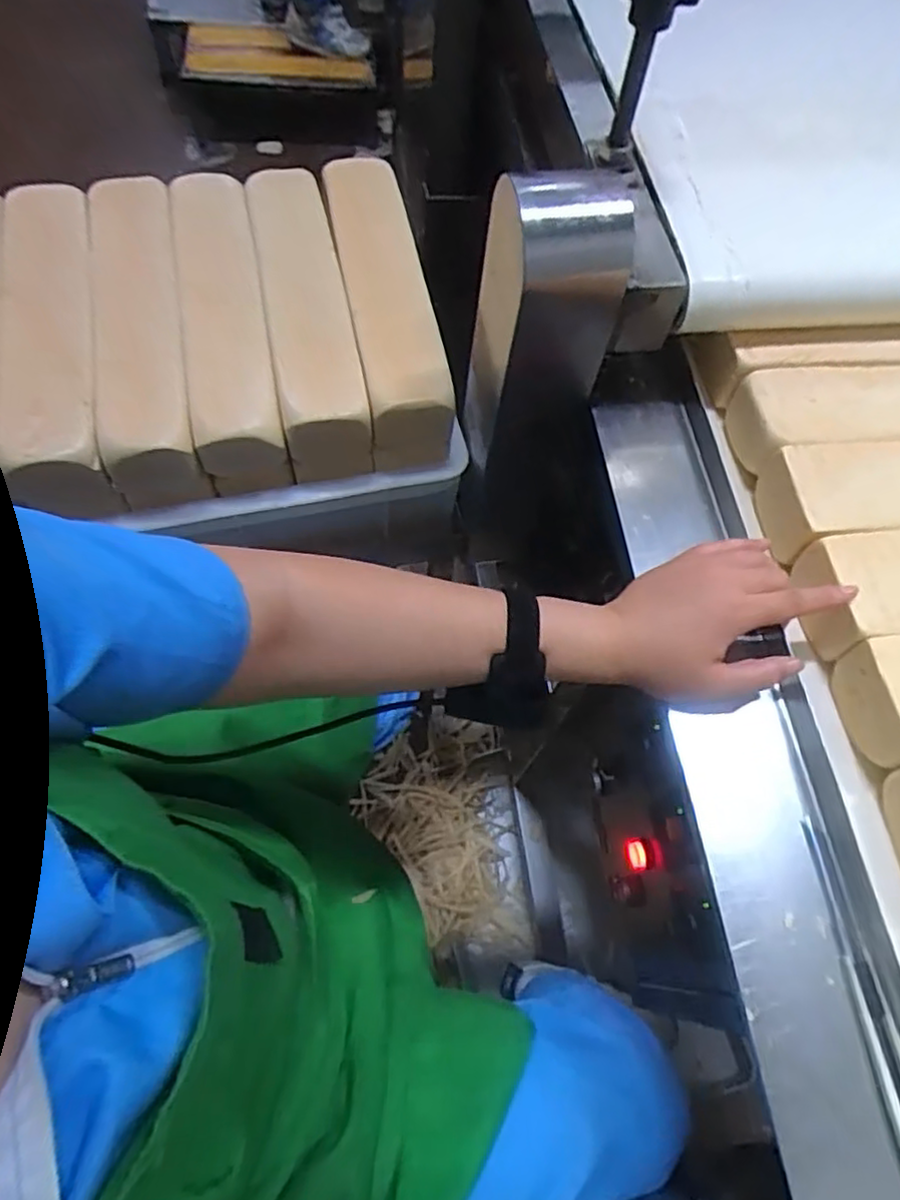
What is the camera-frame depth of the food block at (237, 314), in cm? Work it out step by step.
Edges: (196, 175), (247, 492)
Real size across the view: about 27.7 cm
Apparent size = sqrt((247 - 196)^2 + (492 - 175)^2) = 321 px
Focal length: about 680 px
Depth = focal length * real size / apparent size = 680 * 27.7 / 321 = 58.7 cm
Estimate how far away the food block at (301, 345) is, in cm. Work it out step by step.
Edges: (286, 168), (339, 479)
Real size across the view: about 28.0 cm
Apparent size = sqrt((339 - 286)^2 + (479 - 168)^2) = 315 px
Depth = focal length * real size / apparent size = 680 * 28.0 / 315 = 60.4 cm
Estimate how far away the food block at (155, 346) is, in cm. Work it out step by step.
Edges: (110, 180), (159, 507)
Real size across the view: about 27.7 cm
Apparent size = sqrt((159 - 110)^2 + (507 - 180)^2) = 331 px
Depth = focal length * real size / apparent size = 680 * 27.7 / 331 = 56.9 cm
